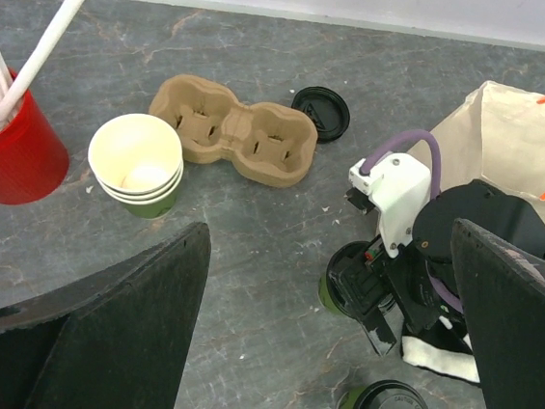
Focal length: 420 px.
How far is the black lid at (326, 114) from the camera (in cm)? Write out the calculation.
True span ~ 9.1 cm
Opposite edges: (306, 88), (341, 134)
Apparent span = sqrt((341 - 306)**2 + (134 - 88)**2) = 58 px
Distance from the camera = focal length * true span / apparent span = 420 * 9.1 / 58 = 65.9 cm
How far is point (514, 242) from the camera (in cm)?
23.1
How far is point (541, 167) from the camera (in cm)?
57.0
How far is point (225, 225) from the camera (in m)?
0.566
